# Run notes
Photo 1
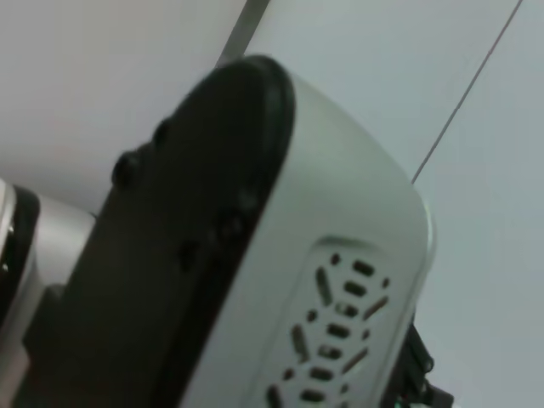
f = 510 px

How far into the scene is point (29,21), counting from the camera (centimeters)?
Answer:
58
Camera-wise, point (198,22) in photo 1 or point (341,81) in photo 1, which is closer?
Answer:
point (341,81) in photo 1
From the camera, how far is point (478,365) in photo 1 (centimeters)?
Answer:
45
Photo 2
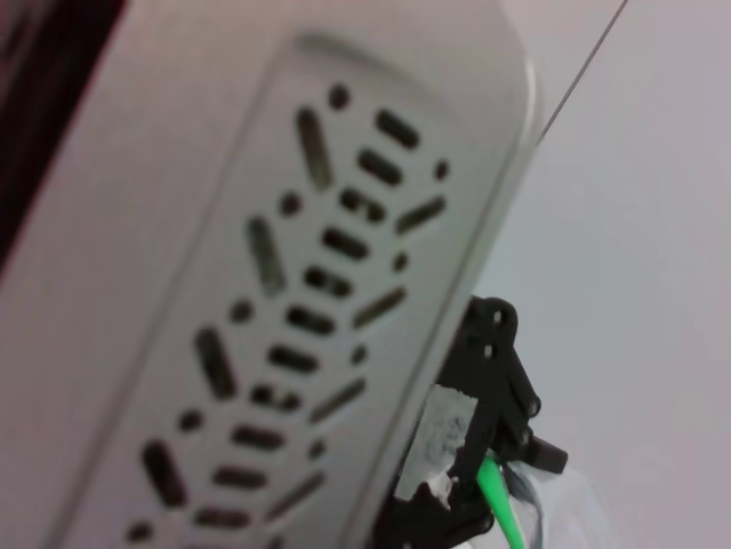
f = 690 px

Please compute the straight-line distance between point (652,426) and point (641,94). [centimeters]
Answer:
21
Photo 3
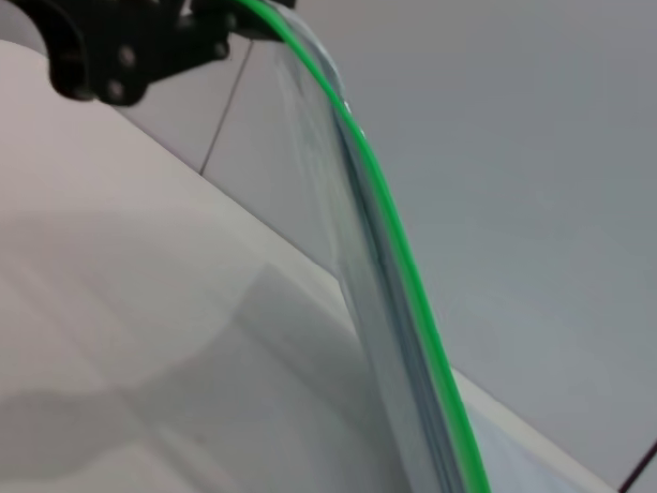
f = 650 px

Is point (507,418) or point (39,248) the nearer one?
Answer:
point (39,248)
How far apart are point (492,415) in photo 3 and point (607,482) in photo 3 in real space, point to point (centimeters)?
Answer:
7
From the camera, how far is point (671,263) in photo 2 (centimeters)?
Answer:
43
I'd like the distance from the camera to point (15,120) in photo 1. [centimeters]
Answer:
60
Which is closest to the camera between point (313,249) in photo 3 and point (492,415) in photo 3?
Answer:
point (492,415) in photo 3
